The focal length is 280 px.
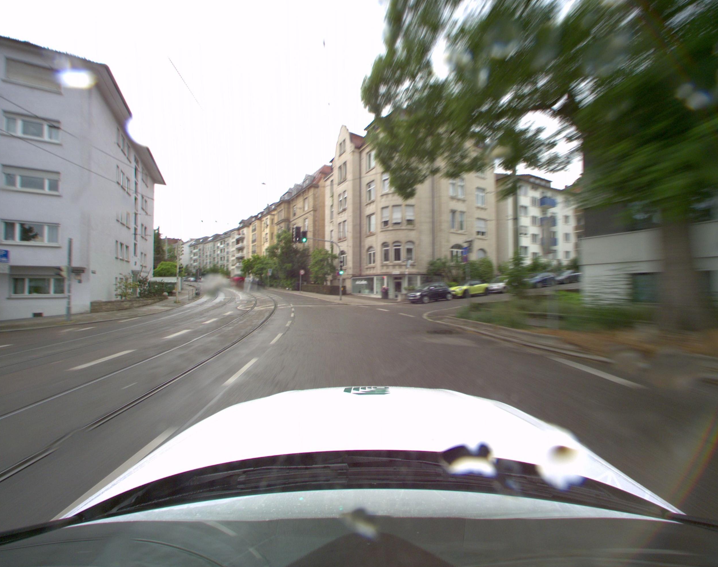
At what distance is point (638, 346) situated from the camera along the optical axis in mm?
4991

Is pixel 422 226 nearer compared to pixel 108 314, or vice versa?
pixel 108 314

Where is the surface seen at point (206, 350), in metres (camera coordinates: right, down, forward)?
(-3.74, 1.62, 6.89)

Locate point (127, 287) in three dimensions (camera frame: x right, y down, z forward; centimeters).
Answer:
(-1962, 32, 2379)

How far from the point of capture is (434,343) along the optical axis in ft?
23.0

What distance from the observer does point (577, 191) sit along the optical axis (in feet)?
18.1

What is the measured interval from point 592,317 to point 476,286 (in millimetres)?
16656

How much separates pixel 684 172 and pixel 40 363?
12.4m

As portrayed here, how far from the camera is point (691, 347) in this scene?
454cm

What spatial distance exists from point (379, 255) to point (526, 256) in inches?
899

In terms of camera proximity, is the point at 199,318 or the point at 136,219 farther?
the point at 136,219

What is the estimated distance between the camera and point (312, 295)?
110ft

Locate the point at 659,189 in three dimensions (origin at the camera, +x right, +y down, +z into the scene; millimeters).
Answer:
(4512, -1388, 4084)

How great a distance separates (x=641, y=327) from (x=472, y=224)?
27580mm

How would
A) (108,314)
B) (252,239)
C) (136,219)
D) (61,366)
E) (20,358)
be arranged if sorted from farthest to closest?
(252,239) → (136,219) → (108,314) → (20,358) → (61,366)

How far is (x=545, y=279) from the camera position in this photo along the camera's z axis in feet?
86.7

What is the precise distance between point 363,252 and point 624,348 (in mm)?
28564

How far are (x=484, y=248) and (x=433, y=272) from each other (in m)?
10.6

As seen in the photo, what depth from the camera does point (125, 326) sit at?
11769 millimetres

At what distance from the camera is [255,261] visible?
2385 inches

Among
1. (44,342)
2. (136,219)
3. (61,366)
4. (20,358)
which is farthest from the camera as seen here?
(136,219)

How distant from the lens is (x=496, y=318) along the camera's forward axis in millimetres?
9430

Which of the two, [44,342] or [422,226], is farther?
[422,226]
